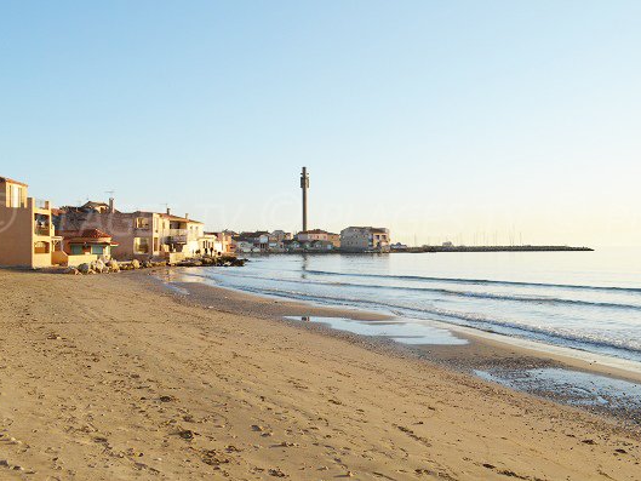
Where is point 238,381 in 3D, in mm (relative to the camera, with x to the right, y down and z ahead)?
(-1406, 2400, 8996)

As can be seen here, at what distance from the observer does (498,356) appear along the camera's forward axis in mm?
14829

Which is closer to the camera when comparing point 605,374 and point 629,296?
point 605,374

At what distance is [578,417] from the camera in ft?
29.7

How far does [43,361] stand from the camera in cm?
915

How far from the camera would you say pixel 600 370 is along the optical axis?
13314mm

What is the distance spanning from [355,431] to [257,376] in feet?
10.5

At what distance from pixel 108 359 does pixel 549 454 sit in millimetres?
7574

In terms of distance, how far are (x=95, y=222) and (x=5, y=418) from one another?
74040mm

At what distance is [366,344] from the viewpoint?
16.2m

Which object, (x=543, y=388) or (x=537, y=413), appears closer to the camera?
(x=537, y=413)

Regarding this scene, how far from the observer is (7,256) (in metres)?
41.6

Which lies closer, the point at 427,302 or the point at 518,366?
the point at 518,366

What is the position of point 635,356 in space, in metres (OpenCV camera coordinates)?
(9.22, 3.41, 15.53)

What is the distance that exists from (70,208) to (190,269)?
807 inches

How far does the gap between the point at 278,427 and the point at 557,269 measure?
7736 centimetres

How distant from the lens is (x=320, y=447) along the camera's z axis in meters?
6.08

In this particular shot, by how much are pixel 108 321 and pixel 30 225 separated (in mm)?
30982

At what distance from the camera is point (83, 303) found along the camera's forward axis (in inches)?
812

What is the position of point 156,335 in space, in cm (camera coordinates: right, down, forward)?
(-423, 245, 1361)

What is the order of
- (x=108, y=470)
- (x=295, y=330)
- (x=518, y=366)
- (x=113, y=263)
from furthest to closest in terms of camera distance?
(x=113, y=263), (x=295, y=330), (x=518, y=366), (x=108, y=470)

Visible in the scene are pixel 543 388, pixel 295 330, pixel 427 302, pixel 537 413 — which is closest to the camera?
pixel 537 413

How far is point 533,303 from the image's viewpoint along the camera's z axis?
1246 inches
